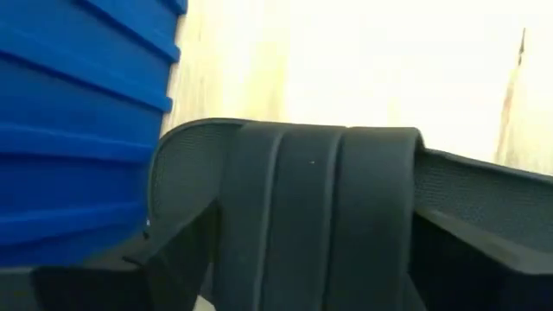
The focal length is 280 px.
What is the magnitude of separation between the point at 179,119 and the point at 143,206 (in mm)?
53

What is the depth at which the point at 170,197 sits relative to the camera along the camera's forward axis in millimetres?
148

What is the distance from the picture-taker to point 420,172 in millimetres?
112

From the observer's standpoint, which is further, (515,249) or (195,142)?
(195,142)

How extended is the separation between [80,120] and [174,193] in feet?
0.178

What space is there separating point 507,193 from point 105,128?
0.566 ft

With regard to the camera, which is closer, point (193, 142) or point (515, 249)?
point (515, 249)

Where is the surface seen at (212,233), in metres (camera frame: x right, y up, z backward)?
(-0.023, -0.026, -0.097)

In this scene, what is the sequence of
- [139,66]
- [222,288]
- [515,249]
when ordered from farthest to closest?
[139,66]
[222,288]
[515,249]

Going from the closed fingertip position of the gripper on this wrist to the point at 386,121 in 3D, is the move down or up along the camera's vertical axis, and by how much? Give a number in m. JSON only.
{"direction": "up", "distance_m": 0.037}

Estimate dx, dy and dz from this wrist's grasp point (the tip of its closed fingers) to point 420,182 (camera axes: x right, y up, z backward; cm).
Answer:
(4.7, 0.9, -0.2)

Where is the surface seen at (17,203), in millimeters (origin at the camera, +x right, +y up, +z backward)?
(-94, -16, -100)

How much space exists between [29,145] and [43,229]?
3.3 cm

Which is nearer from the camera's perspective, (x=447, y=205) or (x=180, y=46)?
(x=447, y=205)

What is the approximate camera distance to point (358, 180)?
0.293ft

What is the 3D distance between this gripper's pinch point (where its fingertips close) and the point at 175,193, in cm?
7.5

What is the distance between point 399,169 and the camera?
0.086 meters

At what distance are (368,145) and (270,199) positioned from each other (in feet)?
0.123

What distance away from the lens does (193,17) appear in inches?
6.53

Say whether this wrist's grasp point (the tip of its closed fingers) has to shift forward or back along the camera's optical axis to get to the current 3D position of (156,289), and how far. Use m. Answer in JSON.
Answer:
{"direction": "back", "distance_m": 0.047}

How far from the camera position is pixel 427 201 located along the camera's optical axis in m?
0.111

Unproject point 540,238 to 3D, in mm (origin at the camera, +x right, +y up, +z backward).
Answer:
(96, -29, -102)

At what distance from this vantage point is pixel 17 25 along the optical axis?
95 millimetres

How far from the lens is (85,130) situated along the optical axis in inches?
4.78

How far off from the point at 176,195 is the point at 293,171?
7.9cm

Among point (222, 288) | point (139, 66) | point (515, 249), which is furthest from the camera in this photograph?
point (139, 66)

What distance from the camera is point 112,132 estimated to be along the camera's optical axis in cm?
13.5
